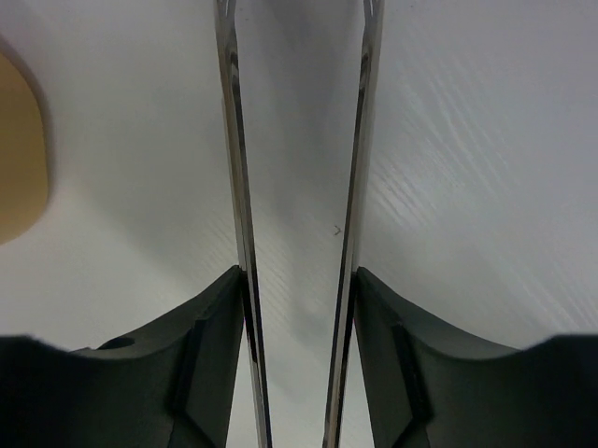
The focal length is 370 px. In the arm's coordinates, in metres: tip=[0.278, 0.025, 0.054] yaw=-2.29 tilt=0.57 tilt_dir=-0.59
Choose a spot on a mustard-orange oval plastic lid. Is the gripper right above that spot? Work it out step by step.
Mustard-orange oval plastic lid: at (23, 170)
Going straight down, the gripper lands at: (305, 241)
Error right in the picture ~ -0.128 m
Error up in the picture ~ 0.040 m
Picture right, in the arm's axes = (cos(yaw), sin(yaw)) = (cos(-2.29), sin(-2.29)) = (-0.659, -0.752)
Picture up, in the arm's axes = (-sin(yaw), cos(yaw)) = (0.752, -0.659)
Move = error right * picture right + error up * picture up = -0.128 * (-0.659, -0.752) + 0.040 * (0.752, -0.659) = (0.114, 0.070) m
Target = tip + move = (0.278, 0.025) + (0.114, 0.070) = (0.392, 0.095) m
Length of the move = sqrt(0.114**2 + 0.070**2) = 0.134 m
Lined up (within 0.02 m)? 0.134 >= 0.02, so no
